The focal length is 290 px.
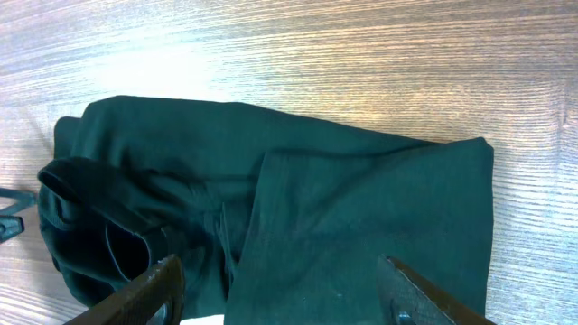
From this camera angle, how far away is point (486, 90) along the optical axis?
207 mm

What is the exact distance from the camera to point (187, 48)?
0.284 m

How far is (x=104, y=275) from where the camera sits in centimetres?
22.2

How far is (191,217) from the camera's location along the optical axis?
0.815 ft

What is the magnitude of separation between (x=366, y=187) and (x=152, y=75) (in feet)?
0.777

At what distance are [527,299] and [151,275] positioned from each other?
0.792 feet

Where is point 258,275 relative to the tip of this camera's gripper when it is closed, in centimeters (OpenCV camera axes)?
(-2.0, 5.1, 12.6)

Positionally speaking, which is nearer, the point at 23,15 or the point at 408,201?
the point at 408,201

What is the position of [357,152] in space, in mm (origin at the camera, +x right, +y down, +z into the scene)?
(54, -7, 224)

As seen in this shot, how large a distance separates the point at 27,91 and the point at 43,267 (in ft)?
0.692

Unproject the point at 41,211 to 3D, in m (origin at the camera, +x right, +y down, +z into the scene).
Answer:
(-0.187, 0.038, 0.221)

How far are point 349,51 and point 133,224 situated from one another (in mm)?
215

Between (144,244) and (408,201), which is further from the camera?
(144,244)

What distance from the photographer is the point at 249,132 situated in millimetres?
258

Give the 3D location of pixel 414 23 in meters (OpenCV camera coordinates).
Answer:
(0.099, -0.105, 0.222)

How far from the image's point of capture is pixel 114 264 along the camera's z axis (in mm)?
224

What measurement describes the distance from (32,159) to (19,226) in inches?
4.68

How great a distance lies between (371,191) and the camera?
20.5 centimetres

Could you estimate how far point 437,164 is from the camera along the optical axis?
0.193 meters

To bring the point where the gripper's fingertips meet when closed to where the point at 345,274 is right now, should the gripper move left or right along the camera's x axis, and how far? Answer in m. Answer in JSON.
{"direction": "right", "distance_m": 0.043}

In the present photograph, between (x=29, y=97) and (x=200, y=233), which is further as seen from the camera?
(x=29, y=97)

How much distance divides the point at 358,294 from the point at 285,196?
87 millimetres

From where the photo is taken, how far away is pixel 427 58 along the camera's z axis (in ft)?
0.719

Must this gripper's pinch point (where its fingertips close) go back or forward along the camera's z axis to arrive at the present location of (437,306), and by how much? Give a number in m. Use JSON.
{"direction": "back", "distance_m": 0.033}

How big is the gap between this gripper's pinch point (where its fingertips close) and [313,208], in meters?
0.124
